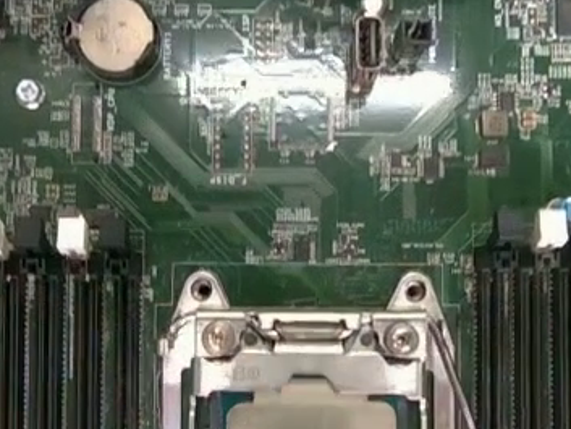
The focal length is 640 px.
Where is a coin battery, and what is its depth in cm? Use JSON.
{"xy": [115, 39], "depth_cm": 16.5}
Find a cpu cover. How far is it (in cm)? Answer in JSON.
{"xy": [306, 373], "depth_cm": 16.1}
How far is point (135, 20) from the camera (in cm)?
16.5
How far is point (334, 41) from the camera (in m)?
0.171
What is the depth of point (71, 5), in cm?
17.1
